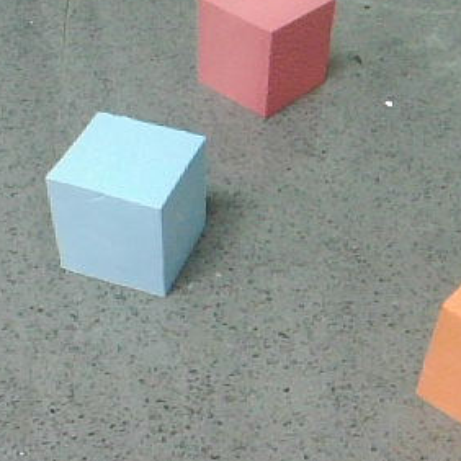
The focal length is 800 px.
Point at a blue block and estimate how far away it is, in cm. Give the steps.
Location: (126, 187)
Edges: (105, 280), (145, 123)
Span in the image = √((145 − 105)² + (280 − 123)²) = 162 px
True span ≈ 8.2 cm
Distance = focal length × true span / span in the image = 800 × 8.2 / 162 = 40.5 cm
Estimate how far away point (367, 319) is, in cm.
40.6
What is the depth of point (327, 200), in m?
0.465
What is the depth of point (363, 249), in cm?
43.9
